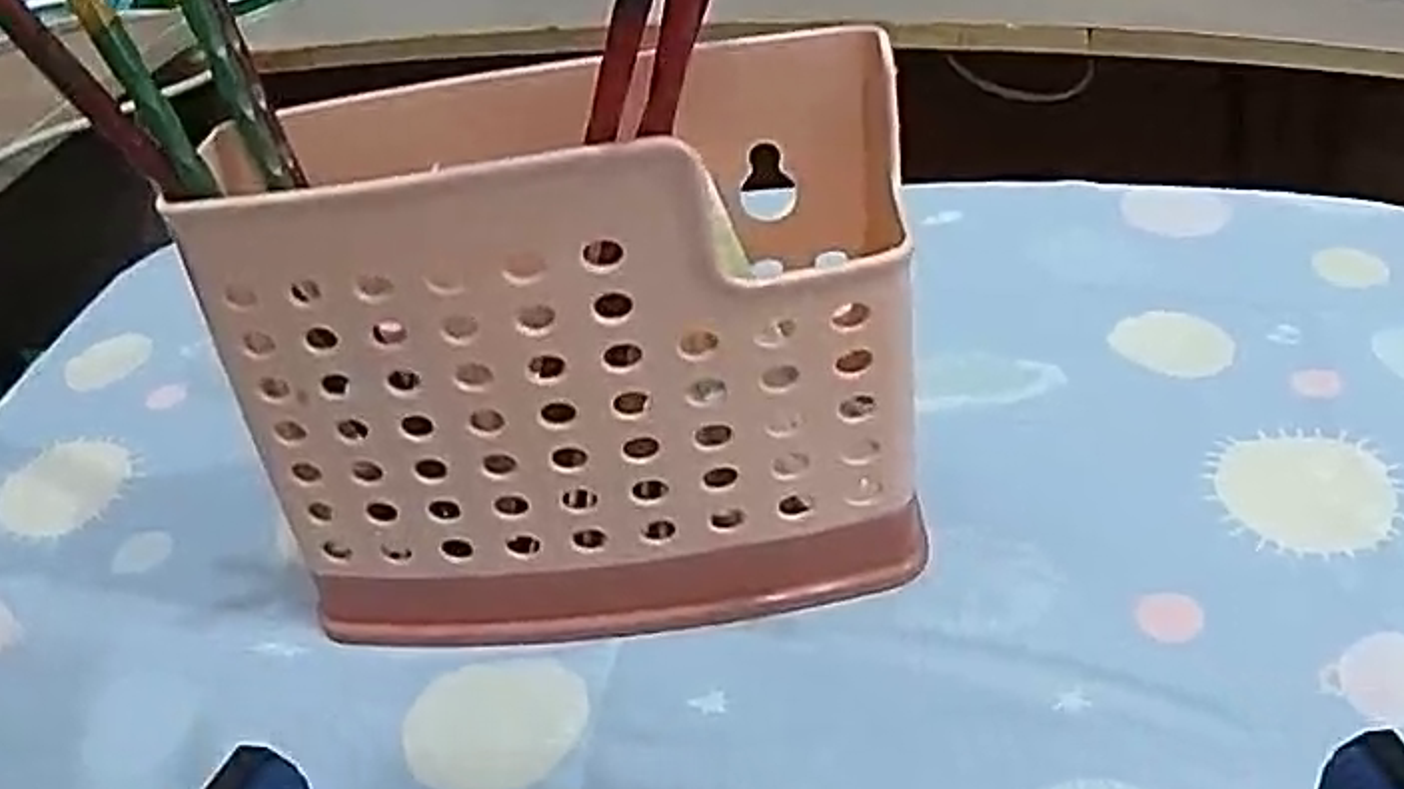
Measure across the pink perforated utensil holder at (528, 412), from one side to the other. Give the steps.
Real size ≈ 16.0 cm
Opposite edges: (519, 68), (596, 634)
Size in the image = √((596 - 519)² + (634 - 68)²) = 571 px
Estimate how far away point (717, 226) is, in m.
0.285
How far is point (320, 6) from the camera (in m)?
0.774
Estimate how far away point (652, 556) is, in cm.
33.8
